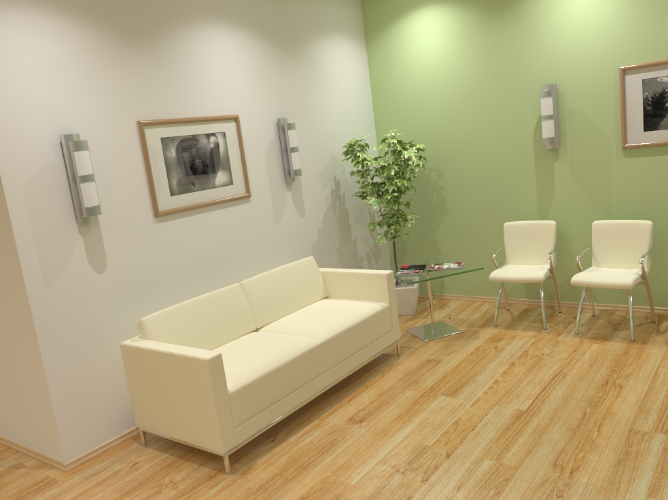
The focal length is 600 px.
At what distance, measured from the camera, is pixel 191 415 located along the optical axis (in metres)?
3.66

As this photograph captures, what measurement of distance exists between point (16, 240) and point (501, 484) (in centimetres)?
311

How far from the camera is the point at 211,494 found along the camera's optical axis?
3410mm

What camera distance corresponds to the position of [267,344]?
424 cm

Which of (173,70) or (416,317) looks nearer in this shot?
(173,70)

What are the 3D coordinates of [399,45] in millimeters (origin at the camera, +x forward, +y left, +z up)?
(6325, -683, 2149)

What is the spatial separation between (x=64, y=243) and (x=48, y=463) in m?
1.47

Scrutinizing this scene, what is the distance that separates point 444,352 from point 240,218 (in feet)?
6.78

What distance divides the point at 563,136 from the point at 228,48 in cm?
310

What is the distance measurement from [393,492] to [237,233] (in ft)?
8.53

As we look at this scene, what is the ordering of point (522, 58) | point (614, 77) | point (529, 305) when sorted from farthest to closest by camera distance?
point (529, 305) > point (522, 58) > point (614, 77)

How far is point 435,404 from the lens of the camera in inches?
164

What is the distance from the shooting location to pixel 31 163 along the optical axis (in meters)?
3.68

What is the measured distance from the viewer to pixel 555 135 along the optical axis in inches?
216

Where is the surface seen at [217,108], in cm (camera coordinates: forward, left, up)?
(488, 94, 115)

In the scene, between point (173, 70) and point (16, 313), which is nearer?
point (16, 313)

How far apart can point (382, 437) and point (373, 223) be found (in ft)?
9.42

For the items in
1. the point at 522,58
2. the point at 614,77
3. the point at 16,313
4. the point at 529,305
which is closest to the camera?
the point at 16,313

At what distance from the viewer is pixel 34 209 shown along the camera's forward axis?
3.70 m

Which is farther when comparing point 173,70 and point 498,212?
point 498,212

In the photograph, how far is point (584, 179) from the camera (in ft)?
18.1

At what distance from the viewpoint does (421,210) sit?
6601 mm

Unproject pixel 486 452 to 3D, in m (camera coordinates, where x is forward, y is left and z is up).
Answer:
(3.48, -0.88, -1.18)
